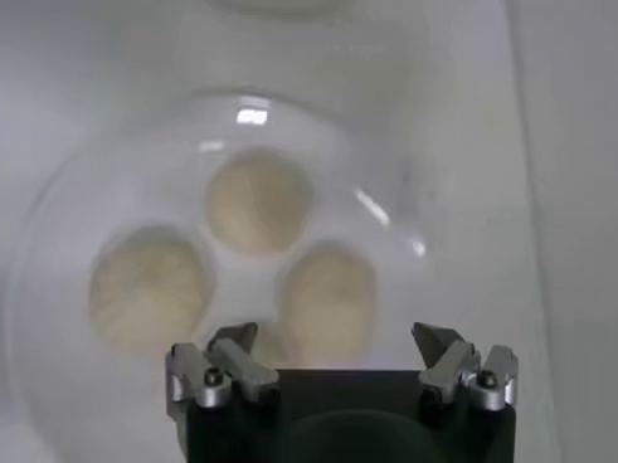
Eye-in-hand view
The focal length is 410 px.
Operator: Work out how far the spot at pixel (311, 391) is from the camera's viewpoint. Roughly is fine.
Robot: 152 mm.
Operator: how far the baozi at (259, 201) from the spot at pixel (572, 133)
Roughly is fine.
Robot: 323 mm.
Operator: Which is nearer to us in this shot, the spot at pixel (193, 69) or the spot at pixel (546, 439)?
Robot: The spot at pixel (193, 69).
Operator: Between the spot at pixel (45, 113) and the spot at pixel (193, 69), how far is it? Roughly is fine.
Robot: 115 mm.
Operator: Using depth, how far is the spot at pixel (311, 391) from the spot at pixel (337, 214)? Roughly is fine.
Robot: 205 mm.
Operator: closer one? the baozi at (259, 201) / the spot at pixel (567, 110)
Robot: The baozi at (259, 201).
